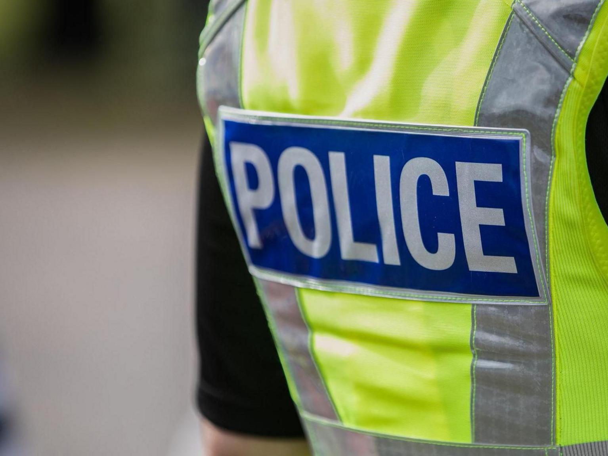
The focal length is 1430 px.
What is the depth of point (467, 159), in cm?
110.4
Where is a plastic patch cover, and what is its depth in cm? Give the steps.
Position in the image: (383, 207)
Opposite edges: (217, 173), (534, 236)
Span in the image = √((534 - 217)² + (236 - 173)²) = 323 px
Physical span ≈ 26.0 cm
Depth = focal length × physical span / span in the image = 1430 × 26.0 / 323 = 115.1 cm
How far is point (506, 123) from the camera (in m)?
1.086
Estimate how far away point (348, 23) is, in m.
1.150
